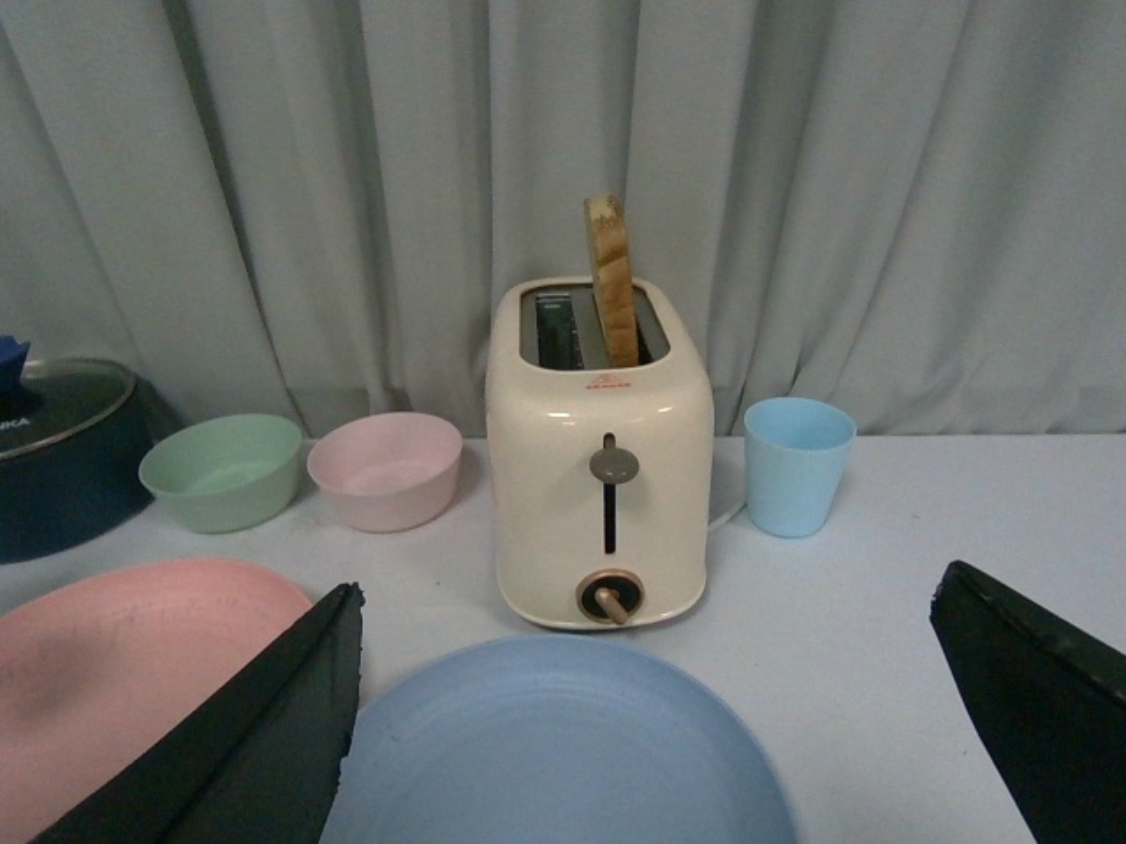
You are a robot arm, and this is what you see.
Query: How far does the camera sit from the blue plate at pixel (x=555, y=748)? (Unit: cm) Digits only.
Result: 35.8
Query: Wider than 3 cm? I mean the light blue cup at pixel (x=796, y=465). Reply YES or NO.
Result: YES
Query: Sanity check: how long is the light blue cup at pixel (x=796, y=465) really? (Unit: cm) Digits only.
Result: 10.1
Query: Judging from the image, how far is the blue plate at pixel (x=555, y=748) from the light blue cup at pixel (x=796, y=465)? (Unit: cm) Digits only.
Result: 23.8
